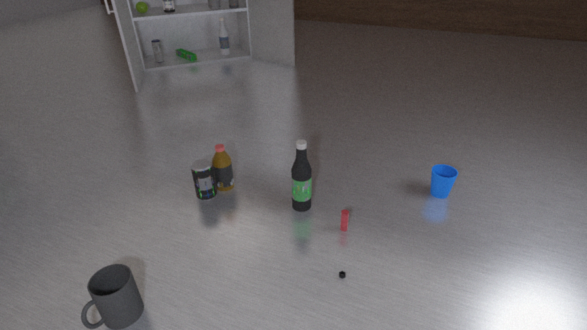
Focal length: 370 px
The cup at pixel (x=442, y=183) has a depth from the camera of 114 centimeters.
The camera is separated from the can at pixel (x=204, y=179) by 114 centimeters.
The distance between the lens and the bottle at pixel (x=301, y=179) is 107 centimeters.
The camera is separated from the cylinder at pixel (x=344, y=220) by 104 centimeters.
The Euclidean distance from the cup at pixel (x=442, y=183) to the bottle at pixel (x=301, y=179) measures 44 centimeters.
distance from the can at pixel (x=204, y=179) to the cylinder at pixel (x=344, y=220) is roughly 45 centimeters
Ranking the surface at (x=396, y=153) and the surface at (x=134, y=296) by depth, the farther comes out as the surface at (x=396, y=153).
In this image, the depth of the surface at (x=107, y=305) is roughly 77 centimeters.
